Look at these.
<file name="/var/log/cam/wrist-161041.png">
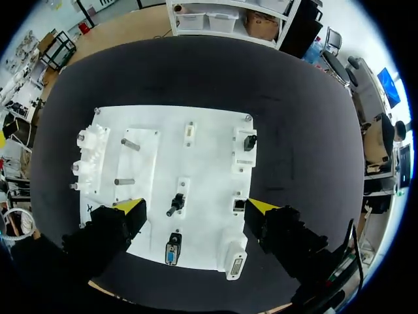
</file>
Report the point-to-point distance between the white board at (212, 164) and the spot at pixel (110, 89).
26.4 centimeters

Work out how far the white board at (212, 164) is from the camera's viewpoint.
19.2 centimeters

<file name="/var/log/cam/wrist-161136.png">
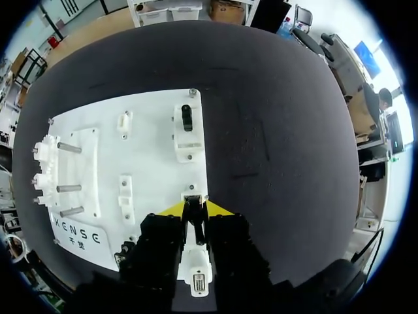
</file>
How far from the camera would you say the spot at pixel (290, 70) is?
20.1 centimeters

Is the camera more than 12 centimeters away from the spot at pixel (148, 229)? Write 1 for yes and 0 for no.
0

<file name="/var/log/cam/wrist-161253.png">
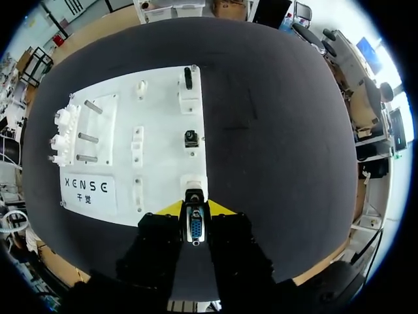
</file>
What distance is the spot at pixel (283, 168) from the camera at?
19.3 centimeters

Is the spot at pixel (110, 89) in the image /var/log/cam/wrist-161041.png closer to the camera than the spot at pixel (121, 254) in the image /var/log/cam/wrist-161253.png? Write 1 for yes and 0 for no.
0

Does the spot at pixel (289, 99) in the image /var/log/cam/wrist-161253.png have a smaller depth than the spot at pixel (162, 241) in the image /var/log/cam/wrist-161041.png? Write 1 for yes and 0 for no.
0

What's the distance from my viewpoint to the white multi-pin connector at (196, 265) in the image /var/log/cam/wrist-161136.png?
8.5 centimeters

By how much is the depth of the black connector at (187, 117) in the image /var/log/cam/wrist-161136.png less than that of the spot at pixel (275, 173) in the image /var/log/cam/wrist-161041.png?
8.6 centimeters

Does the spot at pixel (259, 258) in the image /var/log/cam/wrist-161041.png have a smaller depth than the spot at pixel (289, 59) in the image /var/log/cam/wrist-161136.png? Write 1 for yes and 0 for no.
1

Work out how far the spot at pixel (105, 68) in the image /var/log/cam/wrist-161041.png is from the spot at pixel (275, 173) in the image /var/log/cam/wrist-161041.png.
44.7 centimeters

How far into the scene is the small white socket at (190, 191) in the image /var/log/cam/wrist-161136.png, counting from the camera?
14.1 centimeters

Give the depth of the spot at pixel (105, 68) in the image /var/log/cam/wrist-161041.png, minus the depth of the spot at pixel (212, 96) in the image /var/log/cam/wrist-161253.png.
3.9 centimeters

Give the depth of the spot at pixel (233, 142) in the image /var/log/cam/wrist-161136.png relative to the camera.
16.7 centimeters

